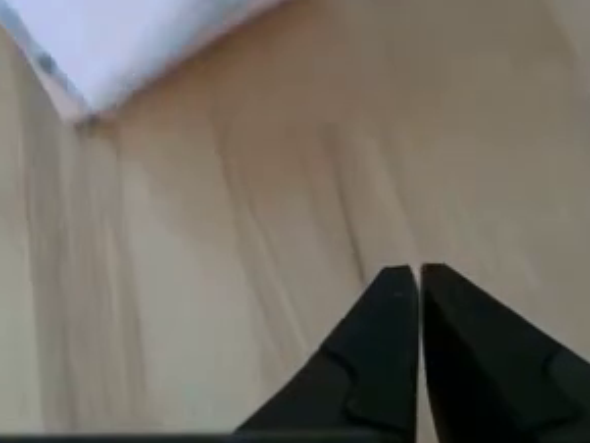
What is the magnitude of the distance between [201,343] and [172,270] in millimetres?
18

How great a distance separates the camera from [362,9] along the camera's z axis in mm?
172

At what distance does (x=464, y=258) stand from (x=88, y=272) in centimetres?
8.6

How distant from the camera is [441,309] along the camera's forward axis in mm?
86

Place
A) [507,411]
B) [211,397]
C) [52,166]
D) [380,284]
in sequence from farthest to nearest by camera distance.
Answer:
1. [52,166]
2. [211,397]
3. [380,284]
4. [507,411]

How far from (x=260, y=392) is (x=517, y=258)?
0.06m

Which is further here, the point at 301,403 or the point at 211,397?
the point at 211,397

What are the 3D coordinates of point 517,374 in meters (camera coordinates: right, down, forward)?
(0.023, 0.016, 0.067)

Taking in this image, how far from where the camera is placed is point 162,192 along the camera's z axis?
16.1cm

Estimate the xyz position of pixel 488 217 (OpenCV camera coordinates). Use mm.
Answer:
(45, -1, 152)

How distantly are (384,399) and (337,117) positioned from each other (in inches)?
4.25

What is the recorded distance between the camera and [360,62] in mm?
168

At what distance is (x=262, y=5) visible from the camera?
0.17m

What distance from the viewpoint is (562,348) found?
0.07 m

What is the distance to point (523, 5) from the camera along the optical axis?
0.553 ft

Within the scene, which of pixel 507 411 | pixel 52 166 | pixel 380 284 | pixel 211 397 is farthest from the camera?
pixel 52 166

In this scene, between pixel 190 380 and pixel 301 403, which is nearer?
pixel 301 403

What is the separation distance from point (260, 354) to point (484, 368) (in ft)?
0.27

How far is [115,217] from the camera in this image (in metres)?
0.16

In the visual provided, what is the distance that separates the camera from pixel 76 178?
164mm

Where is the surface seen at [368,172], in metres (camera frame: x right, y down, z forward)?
(0.018, -0.012, 0.158)

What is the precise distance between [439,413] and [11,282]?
0.11 metres

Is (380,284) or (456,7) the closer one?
(380,284)
